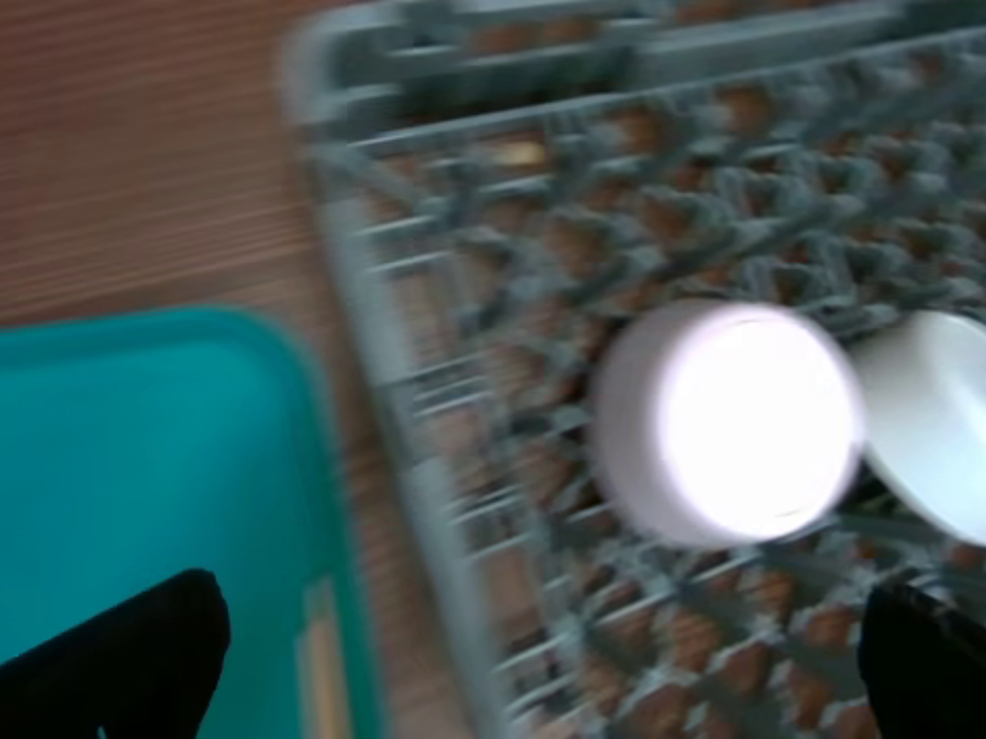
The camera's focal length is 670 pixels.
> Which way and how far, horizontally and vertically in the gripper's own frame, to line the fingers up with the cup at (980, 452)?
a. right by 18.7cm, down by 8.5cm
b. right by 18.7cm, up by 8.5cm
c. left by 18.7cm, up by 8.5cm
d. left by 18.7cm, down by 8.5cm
a.
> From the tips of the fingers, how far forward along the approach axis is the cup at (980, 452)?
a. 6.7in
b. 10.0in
a.
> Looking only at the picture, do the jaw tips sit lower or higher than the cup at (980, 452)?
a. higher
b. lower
b.
